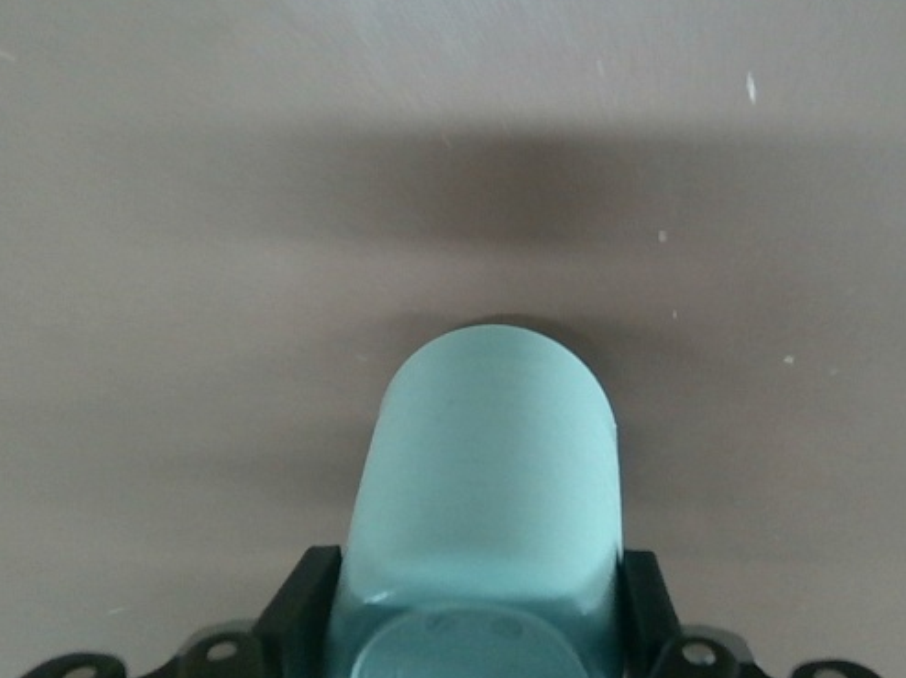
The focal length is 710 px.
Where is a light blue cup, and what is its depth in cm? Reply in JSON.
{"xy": [474, 627], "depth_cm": 12.0}
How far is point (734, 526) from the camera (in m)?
0.231
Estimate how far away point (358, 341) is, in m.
0.210
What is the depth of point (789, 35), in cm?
18.1
